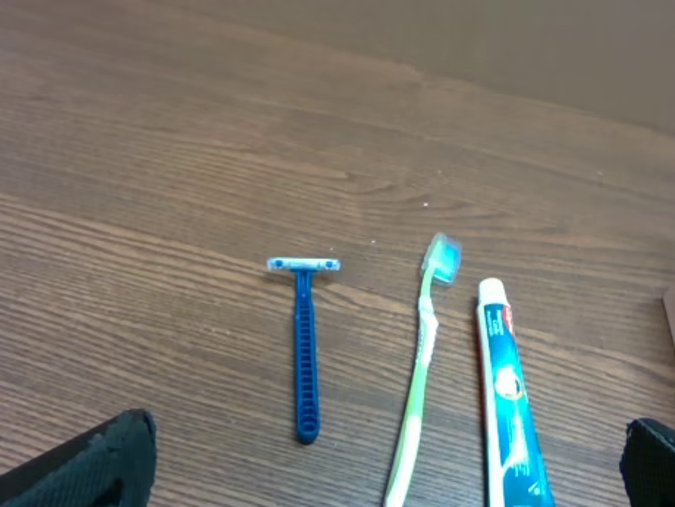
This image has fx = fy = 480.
1. How far across, left or right, is the razor at (305, 266) from the jaws?
Left: 2.1 inches
2. What's the along-axis gap between the gripper tips and the razor at (305, 266)?
Roughly 7.5 inches
